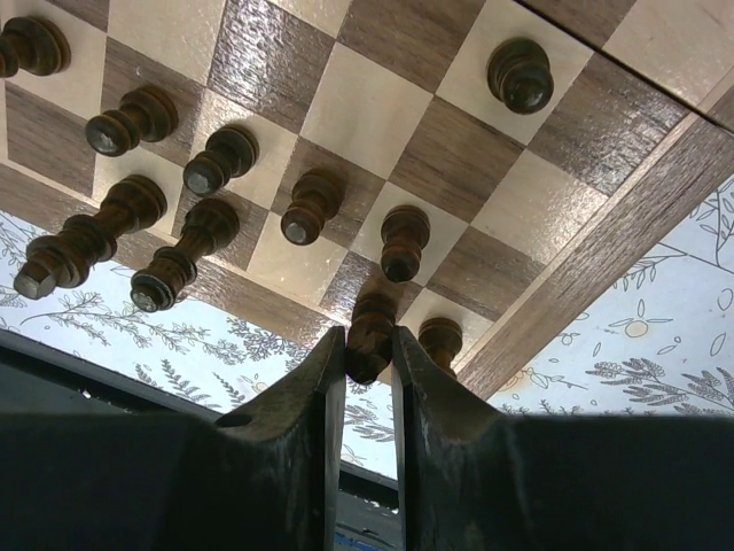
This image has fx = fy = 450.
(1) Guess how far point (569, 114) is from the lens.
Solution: 123 mm.
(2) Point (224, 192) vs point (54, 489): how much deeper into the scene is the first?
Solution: 124 mm.
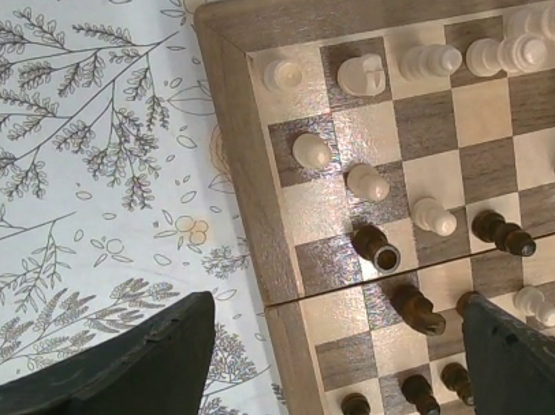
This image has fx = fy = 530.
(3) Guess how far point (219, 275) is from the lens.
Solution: 292 mm.
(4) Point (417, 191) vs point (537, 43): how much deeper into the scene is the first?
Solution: 58 mm.
